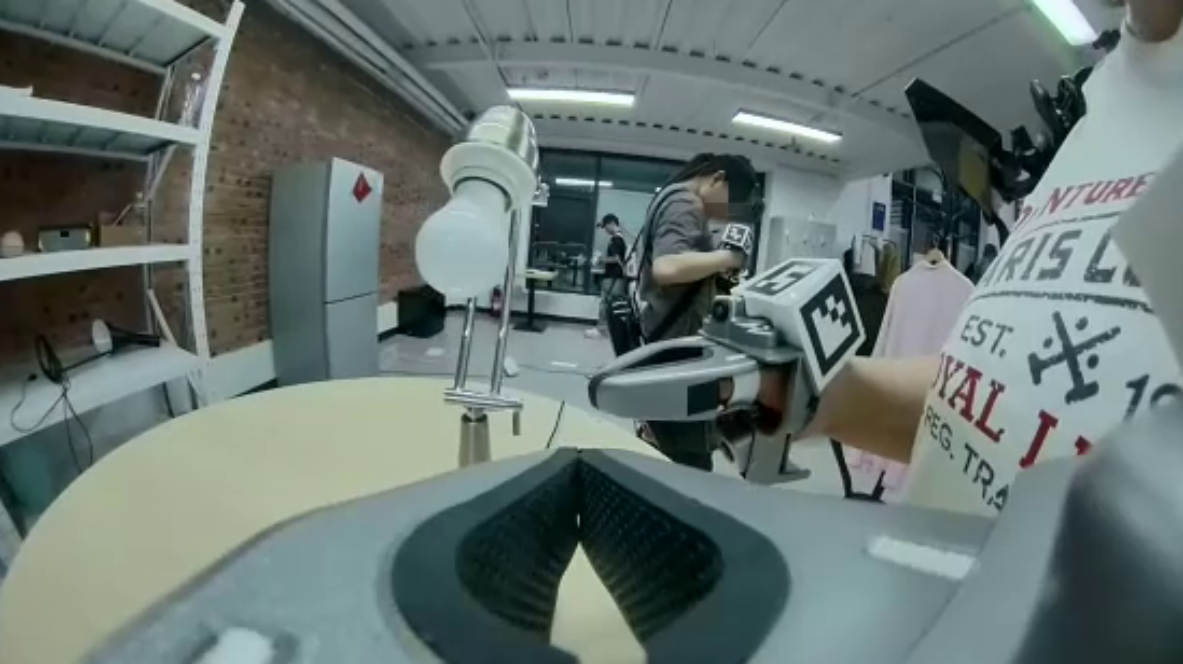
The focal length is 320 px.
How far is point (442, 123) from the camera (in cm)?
346.5
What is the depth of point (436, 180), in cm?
375.7
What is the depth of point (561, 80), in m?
3.01
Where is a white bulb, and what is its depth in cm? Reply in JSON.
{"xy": [464, 240], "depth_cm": 15.3}
